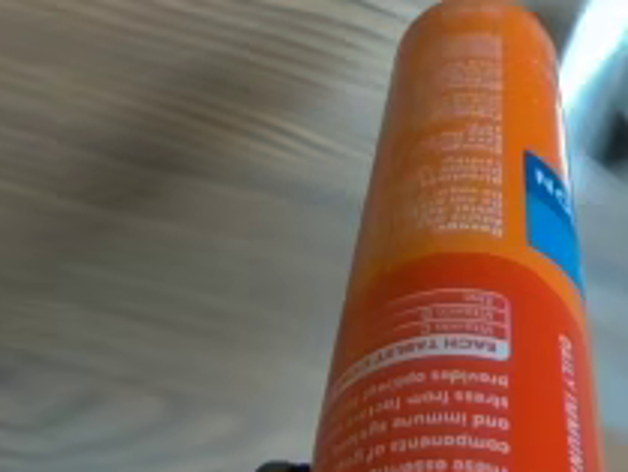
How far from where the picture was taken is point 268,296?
1.201ft

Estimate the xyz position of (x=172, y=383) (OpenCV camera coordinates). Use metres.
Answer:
(-0.050, 0.053, 0.371)

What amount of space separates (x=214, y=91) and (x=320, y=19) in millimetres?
45

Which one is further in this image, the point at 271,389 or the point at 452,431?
the point at 271,389

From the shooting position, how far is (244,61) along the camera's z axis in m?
0.350

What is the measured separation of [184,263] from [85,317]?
1.57 inches

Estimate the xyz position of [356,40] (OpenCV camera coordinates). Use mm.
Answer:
(16, -70, 349)

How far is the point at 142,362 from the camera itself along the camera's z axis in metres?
0.370

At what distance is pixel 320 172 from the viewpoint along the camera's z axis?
14.09 inches

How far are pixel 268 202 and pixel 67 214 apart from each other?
0.070 metres

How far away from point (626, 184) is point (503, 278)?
0.279m

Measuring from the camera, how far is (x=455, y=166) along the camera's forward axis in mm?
117

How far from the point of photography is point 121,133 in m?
0.355

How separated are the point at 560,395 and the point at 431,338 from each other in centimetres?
1.3

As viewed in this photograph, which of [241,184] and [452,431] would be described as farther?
[241,184]

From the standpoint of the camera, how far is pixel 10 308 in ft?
1.199

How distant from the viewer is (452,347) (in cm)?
9.2

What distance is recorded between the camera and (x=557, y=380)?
0.305ft

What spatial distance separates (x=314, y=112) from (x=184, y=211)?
0.058 metres

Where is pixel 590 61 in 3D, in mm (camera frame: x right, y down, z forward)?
(103, -65, 351)
